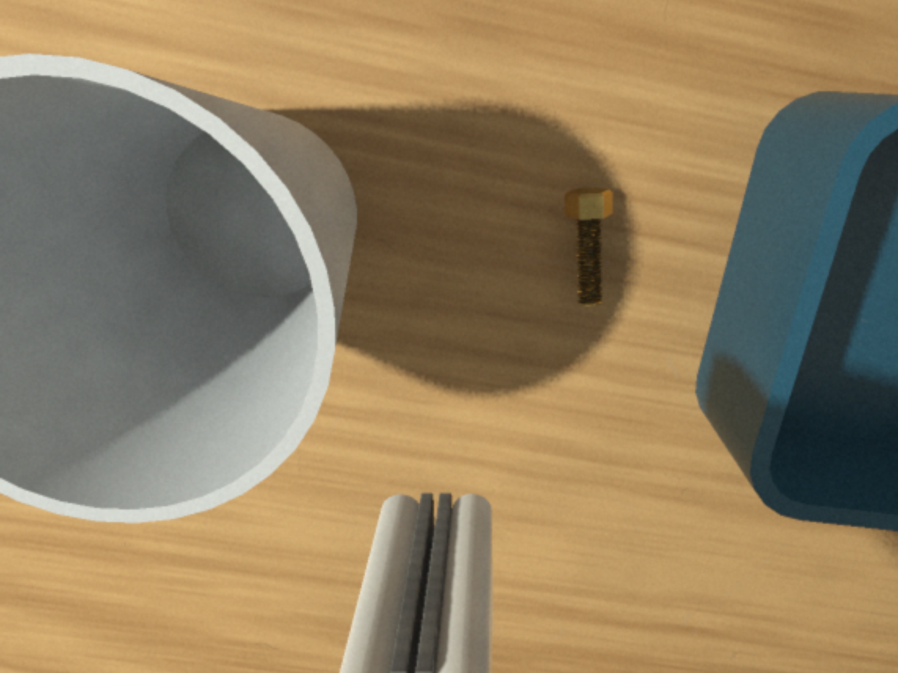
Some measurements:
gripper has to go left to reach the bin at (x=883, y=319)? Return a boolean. False
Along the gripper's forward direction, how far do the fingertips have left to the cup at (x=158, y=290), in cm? 9.8 centimetres
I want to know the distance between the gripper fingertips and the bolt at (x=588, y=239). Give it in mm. 125 millimetres
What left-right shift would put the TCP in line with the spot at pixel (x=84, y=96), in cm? Left by 6.9 centimetres
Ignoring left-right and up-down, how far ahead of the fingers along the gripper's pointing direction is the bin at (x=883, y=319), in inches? 4.9 inches
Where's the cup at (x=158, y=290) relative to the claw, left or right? Left
